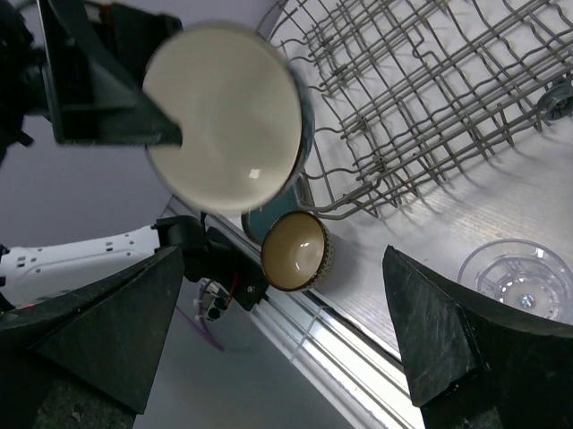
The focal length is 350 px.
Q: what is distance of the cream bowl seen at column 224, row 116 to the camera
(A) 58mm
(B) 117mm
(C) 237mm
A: (C) 237mm
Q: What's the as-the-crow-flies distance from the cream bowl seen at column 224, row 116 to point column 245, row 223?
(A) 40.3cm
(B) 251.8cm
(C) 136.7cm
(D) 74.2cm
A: (A) 40.3cm
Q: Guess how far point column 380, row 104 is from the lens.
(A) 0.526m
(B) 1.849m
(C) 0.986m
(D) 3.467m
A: (A) 0.526m
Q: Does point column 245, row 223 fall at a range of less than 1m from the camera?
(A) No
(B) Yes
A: (B) Yes
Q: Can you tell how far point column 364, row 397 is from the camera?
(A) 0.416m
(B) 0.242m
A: (A) 0.416m
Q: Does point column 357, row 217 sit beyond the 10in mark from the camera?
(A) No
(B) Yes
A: (B) Yes
